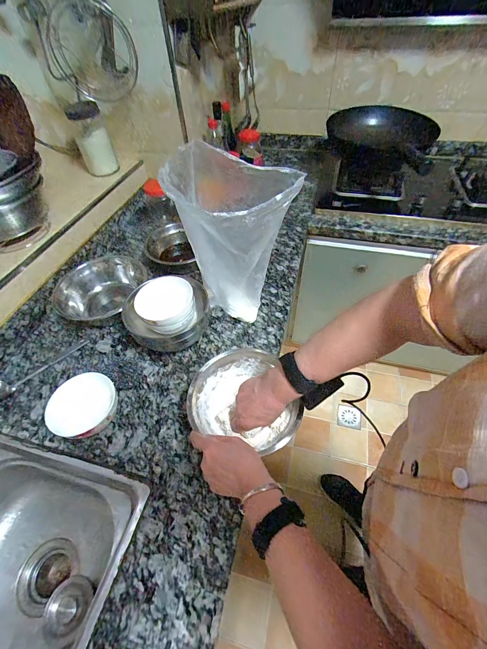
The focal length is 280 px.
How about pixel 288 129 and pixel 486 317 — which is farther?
pixel 288 129

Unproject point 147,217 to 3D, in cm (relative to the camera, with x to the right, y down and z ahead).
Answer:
(-33.2, -36.7, 96.2)

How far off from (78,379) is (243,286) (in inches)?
14.77

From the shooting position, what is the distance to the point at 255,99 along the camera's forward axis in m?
1.21

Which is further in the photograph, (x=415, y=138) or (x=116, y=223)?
(x=415, y=138)

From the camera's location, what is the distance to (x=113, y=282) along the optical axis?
744 millimetres

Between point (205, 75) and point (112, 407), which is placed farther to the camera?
point (205, 75)

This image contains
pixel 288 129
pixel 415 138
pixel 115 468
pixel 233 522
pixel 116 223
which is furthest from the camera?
pixel 288 129

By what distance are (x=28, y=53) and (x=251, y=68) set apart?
740mm

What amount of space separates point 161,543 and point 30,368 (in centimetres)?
46.8

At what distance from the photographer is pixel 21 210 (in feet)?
2.15

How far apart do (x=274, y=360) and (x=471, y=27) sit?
1195mm

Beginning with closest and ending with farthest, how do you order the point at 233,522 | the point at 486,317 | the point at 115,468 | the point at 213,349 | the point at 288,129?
the point at 486,317 → the point at 233,522 → the point at 115,468 → the point at 213,349 → the point at 288,129

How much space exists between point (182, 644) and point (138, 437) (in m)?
0.28

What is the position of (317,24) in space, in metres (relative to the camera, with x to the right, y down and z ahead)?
(0.252, -1.015, 0.945)

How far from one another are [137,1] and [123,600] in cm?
125.6

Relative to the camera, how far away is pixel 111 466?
490 mm

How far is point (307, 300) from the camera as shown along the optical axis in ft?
3.74

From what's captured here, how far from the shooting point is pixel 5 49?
79.0cm

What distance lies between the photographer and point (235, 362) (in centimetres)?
55.8

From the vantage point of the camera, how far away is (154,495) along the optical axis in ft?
1.50

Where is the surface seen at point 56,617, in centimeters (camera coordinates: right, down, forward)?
(-32.0, 50.1, 47.7)

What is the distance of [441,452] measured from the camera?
0.666ft
